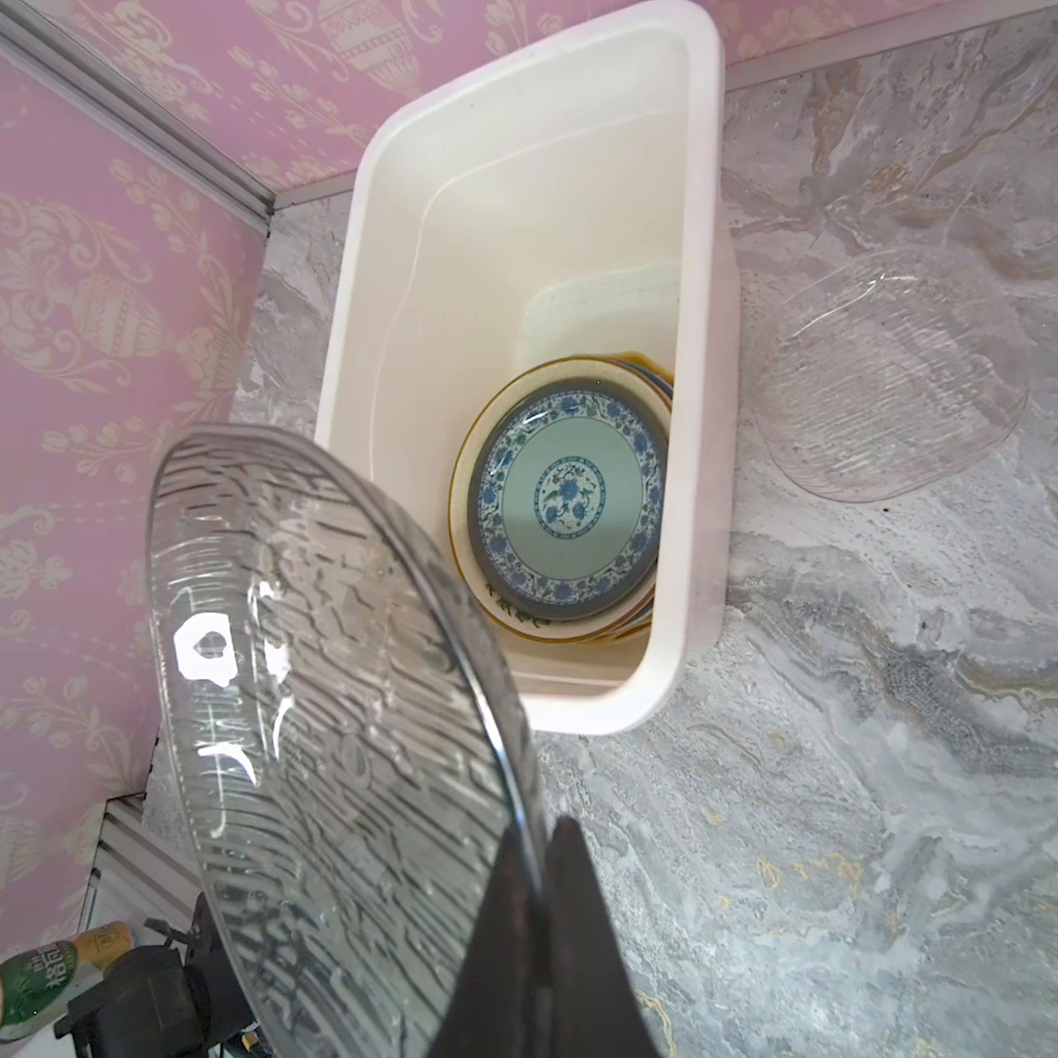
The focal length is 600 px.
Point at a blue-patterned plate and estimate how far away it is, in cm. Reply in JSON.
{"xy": [569, 475], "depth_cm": 41.0}
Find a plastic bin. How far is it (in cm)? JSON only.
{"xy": [540, 240], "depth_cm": 45.9}
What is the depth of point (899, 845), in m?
0.33
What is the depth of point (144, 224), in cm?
69.1
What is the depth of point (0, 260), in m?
0.58
